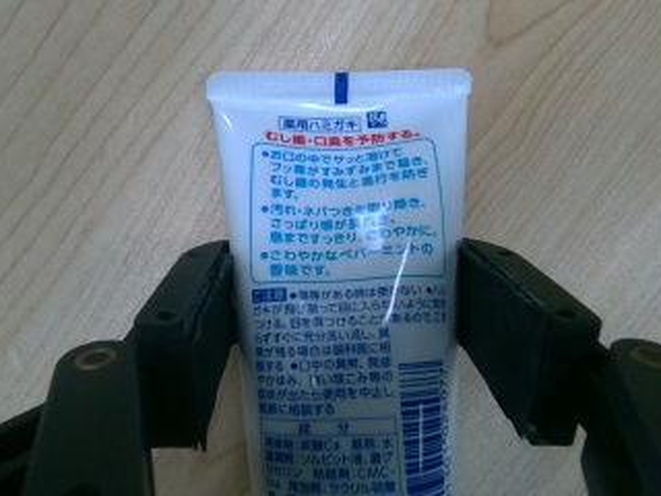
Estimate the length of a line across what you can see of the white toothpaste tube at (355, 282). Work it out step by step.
Real size ≈ 4.1 cm
Edge pixels: (236, 282), (457, 282)
Apparent size = 457 - 236 = 221 px
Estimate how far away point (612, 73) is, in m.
0.11
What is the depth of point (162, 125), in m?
0.11
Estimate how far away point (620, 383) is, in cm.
6.1
